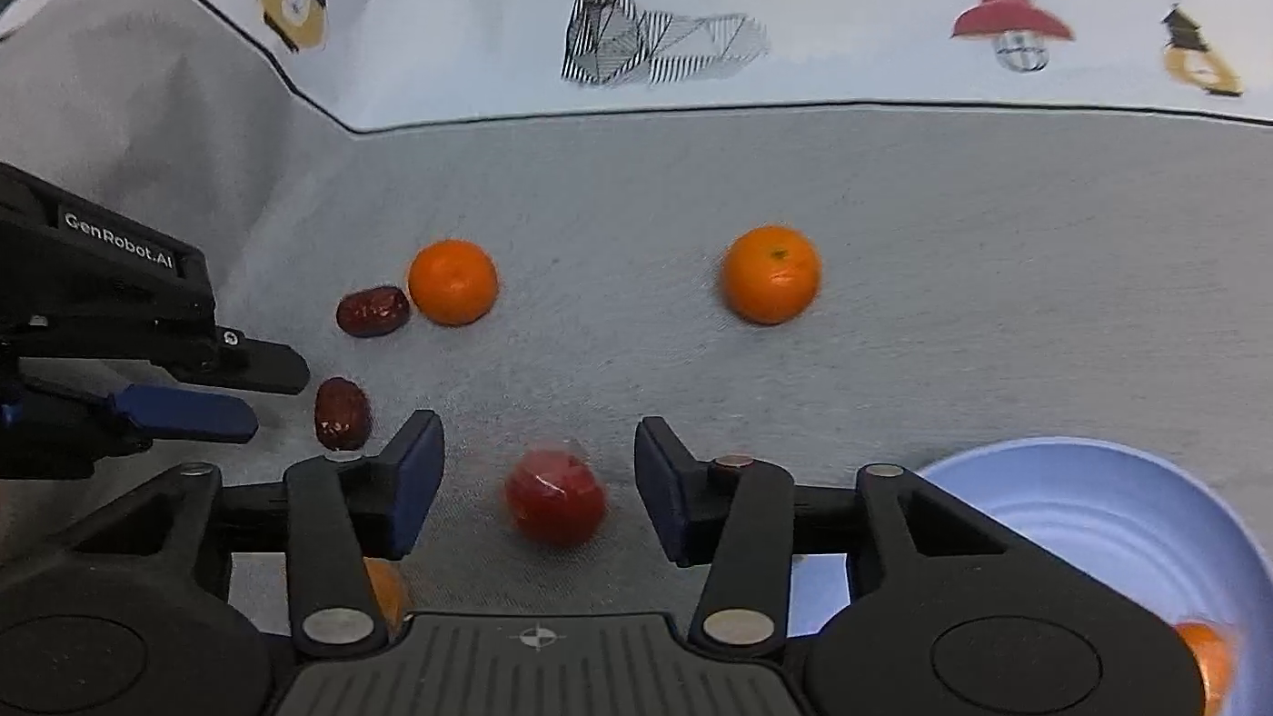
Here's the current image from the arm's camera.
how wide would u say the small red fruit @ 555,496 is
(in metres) Somewhere near 0.036 metres.
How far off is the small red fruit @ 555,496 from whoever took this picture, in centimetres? The depth is 20.9 centimetres.
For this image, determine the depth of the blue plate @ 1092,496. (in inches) Depth: 6.0 inches.
